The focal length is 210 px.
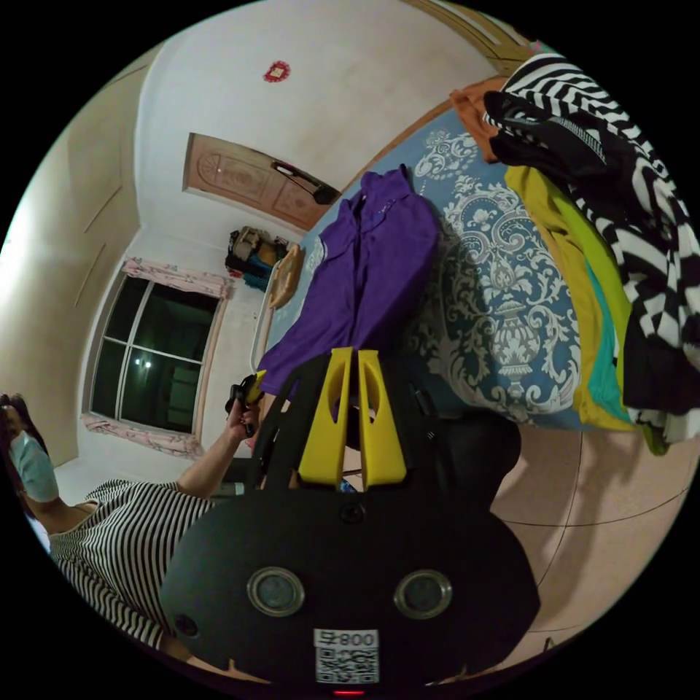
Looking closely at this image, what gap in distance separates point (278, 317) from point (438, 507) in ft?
4.530

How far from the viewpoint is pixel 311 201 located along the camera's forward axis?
7.865ft

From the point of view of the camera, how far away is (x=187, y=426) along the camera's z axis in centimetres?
269.2

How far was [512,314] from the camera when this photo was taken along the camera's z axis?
9.02 inches

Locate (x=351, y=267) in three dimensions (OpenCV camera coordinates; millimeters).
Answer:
(5, -272, 594)

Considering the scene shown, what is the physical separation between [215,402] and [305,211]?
10.602ft

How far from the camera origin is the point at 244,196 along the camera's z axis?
7.314ft

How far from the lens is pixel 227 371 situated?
2966mm

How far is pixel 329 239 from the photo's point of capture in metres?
0.803

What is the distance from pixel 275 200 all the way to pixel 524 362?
338.8cm

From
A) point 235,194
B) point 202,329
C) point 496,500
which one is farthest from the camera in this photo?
point 202,329

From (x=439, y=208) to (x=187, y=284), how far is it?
3819 millimetres

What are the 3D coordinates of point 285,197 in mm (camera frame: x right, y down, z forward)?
(-913, -2259, 2325)

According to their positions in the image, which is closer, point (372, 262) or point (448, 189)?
point (448, 189)

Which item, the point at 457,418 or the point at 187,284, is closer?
the point at 457,418

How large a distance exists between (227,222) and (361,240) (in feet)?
11.003

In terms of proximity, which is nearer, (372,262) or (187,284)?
(372,262)

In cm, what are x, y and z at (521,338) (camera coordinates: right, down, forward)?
(22.6, -2.4, 21.3)

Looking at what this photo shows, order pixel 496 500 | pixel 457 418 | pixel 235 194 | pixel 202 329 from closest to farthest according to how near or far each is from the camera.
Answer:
pixel 457 418
pixel 496 500
pixel 235 194
pixel 202 329

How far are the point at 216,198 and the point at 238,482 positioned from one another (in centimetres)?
419.9

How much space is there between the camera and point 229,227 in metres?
2.676

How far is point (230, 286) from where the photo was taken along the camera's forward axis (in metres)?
3.149

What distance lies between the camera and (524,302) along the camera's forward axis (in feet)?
0.706
